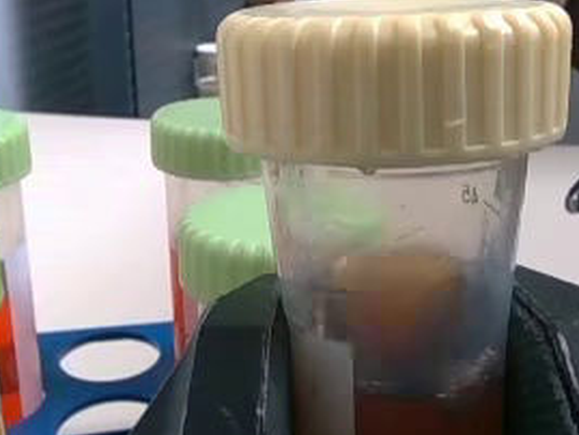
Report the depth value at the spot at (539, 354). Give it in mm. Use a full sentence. Relative to the camera, the spot at (539, 354) sits at a depth of 75 mm.
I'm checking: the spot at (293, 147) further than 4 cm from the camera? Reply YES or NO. YES
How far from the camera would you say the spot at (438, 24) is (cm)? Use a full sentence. The spot at (438, 24) appears at a camera distance of 6.7 cm.
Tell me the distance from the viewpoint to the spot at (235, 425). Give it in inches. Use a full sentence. The spot at (235, 425) has a depth from the camera of 2.6 in.
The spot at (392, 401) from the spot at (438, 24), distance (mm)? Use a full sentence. Measured point to point, the spot at (392, 401) and the spot at (438, 24) are 34 mm apart.
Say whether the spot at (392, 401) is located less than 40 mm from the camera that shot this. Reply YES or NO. NO
